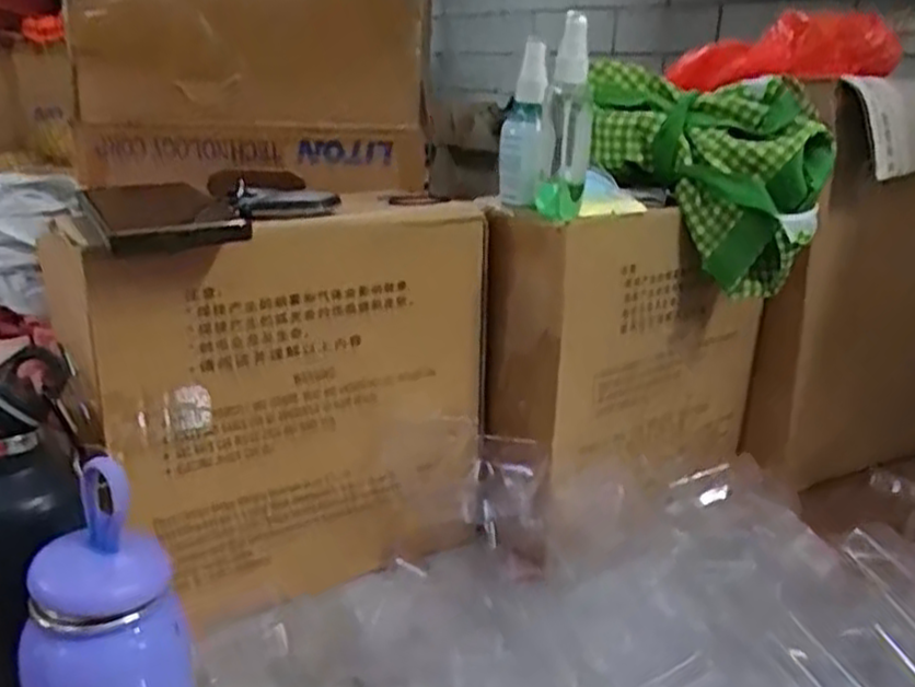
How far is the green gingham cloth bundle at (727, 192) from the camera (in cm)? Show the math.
Edges: (590, 157), (834, 155)
Actual size ≈ 19.6 cm
Size in pixels = √((834 − 590)² + (157 − 155)²) = 244 px
Focal length ≈ 830 px
Depth = focal length × actual size ÷ size in pixels = 830 × 19.6 ÷ 244 = 66.7 cm
